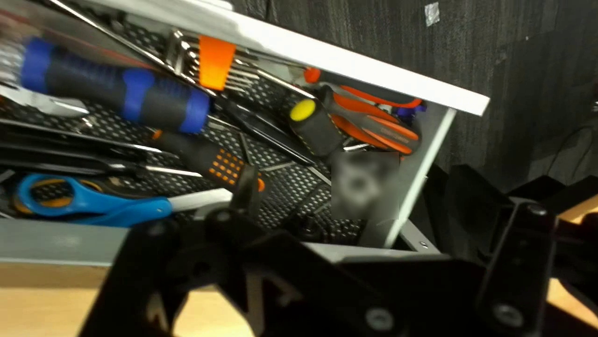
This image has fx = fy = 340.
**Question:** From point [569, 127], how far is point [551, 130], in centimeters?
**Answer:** 8.5 centimetres

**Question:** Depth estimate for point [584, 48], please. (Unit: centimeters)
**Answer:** 117.4 centimetres

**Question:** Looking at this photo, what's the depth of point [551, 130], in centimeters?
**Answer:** 129.4 centimetres

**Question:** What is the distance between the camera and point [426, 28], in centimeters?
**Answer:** 100.4 centimetres

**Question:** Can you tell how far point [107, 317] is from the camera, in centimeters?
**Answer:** 7.4 centimetres

